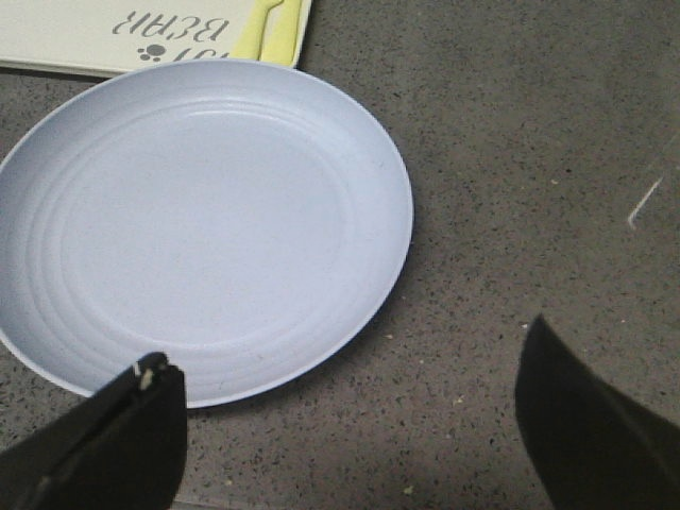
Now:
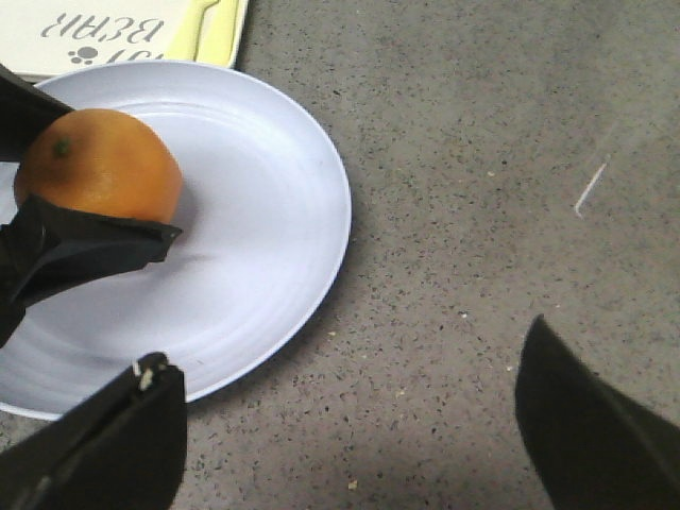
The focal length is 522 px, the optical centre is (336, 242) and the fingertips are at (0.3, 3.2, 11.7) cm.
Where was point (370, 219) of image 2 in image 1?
[429, 223]
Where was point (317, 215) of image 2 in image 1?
[377, 216]
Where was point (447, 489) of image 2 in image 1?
[505, 501]
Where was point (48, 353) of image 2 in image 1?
[116, 341]
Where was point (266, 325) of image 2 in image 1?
[325, 325]
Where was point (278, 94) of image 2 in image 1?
[340, 94]
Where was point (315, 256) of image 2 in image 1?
[374, 258]
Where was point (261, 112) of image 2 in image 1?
[323, 112]
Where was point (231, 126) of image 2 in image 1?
[292, 126]
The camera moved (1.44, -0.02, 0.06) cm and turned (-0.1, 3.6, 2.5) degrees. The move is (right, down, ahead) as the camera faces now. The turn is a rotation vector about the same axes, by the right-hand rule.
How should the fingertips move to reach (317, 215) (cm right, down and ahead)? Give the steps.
Match in image 1: (377, 216)
Lens distortion: small
With the camera's turn undone = (377, 216) rotated by (0.1, -3.6, -2.5) degrees = (343, 214)
Shift in x = 343 - 317 = 26 px
Pixels from centre = 343 - 336 = 7 px
Depth = (focal length * move right - pixels from centre * move ahead) / shift = (522 * 1.44 - 7 * 0.06) / 26 = (751.68 - 0.42) / 26 = 751.26 / 26 = 28.9 cm
Right of the camera = (x - centre x) * depth / focal length = (317 - 336) * 28.9 / 522 = -1.1 cm
Down from the camera = (y - centre y) * depth / focal length = (215 - 242) * 28.9 / 522 = -1.5 cm
Offset = (right, down, depth) - fingertips = (-1.1, -1.5, 28.9) - (0.3, 3.2, 11.7) = (-1.4, -4.7, 17.2) cm
Is that point where the fingertips would close? no
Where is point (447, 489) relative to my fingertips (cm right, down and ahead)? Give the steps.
Match in image 1: (505, 501)
Lens distortion: small
With the camera's turn undone = (505, 501) rotated by (0.1, -3.6, -2.5) degrees = (480, 488)
Shift in x = 480 - 447 = 33 px
Pixels from centre = 480 - 336 = 144 px
Depth = (focal length * move right - pixels from centre * move ahead) / shift = (522 * 1.44 - 144 * 0.06) / 33 = (751.68 - 8.64) / 33 = 743.04 / 33 = 22.5 cm
Right of the camera ~ 4.7 cm
Down from the camera ~ 10.5 cm
Offset = (right, down, depth) - fingertips = (4.7, 10.5, 22.5) - (0.3, 3.2, 11.7) = (4.4, 7.3, 10.8) cm
Is that point where the fingertips would close? no
